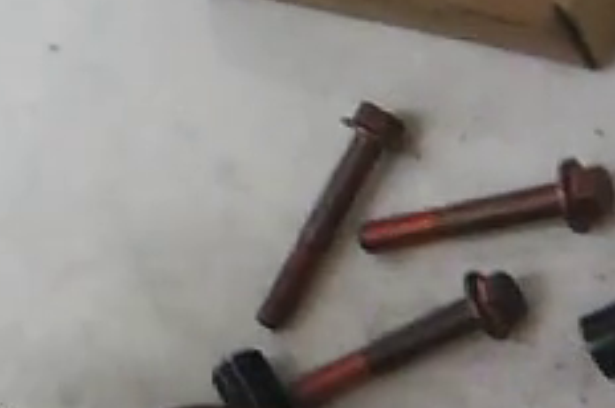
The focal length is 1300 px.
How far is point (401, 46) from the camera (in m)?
0.40
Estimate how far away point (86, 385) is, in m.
0.43
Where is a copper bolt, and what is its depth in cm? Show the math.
Pixel: (579, 200)
Opposite edges: (395, 215), (614, 192)
Apparent size = √((614 − 395)² + (215 − 192)²) = 220 px
True size ≈ 6.2 cm
Depth = focal length × true size ÷ apparent size = 1300 × 6.2 ÷ 220 = 36.6 cm
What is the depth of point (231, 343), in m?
0.41
